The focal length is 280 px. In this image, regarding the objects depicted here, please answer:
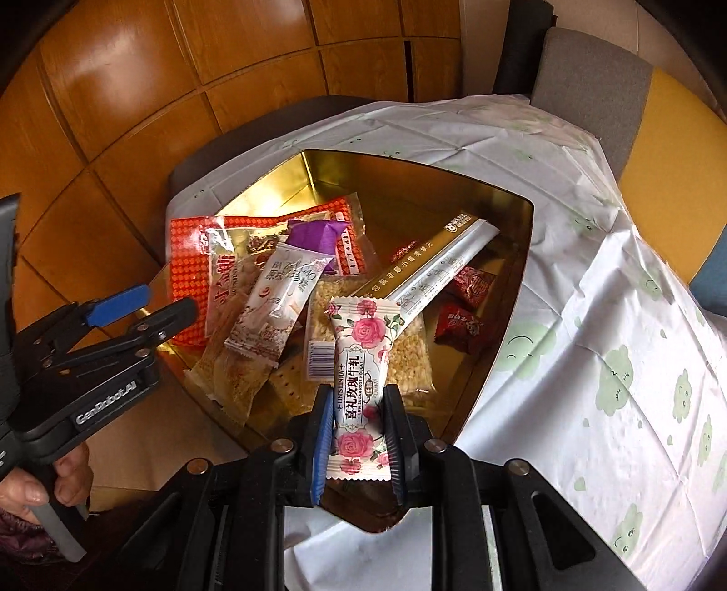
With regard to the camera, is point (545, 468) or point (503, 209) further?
point (503, 209)

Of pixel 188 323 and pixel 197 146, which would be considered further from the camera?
pixel 197 146

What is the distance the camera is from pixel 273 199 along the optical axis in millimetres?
307

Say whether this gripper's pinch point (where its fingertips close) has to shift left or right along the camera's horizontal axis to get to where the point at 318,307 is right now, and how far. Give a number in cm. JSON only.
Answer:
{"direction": "left", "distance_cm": 2.7}

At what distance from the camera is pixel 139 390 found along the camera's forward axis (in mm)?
94

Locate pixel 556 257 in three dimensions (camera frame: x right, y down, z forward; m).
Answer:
(0.198, -0.060, 0.222)

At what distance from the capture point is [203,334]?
0.748ft

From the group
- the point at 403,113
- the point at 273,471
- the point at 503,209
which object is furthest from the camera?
the point at 403,113

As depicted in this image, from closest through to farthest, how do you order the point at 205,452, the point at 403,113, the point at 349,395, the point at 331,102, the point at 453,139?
the point at 349,395
the point at 205,452
the point at 453,139
the point at 403,113
the point at 331,102

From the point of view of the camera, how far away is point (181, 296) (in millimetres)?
243

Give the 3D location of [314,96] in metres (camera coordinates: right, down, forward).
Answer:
(-0.142, -0.742, 0.713)

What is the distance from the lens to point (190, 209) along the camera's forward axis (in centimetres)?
37.4

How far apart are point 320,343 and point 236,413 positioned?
0.08 meters

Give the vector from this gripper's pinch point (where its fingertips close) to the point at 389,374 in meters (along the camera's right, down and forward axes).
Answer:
(0.017, -0.006, 0.020)

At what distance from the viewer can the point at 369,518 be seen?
0.11 m

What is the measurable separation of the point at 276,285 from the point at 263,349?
0.04 m

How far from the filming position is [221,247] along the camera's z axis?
25.8cm

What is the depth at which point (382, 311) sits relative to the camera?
4.87 inches

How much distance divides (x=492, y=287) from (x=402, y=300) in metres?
0.09

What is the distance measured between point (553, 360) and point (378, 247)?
0.19m

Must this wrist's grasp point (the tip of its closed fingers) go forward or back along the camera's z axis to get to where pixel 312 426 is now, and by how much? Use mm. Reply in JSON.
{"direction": "back", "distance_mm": 42}

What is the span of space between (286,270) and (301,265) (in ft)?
0.04

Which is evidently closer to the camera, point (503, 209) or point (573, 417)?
point (573, 417)

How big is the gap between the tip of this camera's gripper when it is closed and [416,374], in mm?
38

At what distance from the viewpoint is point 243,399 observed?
173 mm

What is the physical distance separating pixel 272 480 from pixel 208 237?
0.841 ft

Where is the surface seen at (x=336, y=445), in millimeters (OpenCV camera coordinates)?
(-9, 53, 108)
